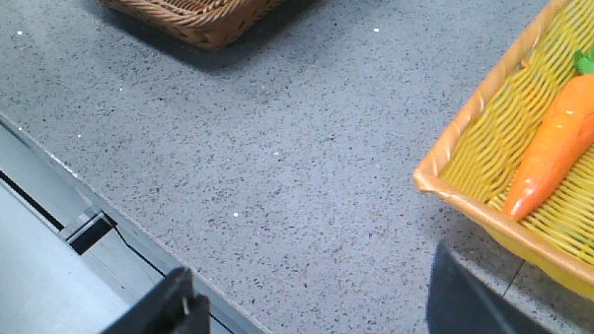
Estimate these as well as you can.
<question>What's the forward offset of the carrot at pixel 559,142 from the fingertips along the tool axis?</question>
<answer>8.6 inches or so.</answer>
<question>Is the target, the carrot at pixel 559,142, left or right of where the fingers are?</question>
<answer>right</answer>
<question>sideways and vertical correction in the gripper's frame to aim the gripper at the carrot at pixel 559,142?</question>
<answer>It's 6.6 inches right and 1.2 inches down in the gripper's frame.</answer>
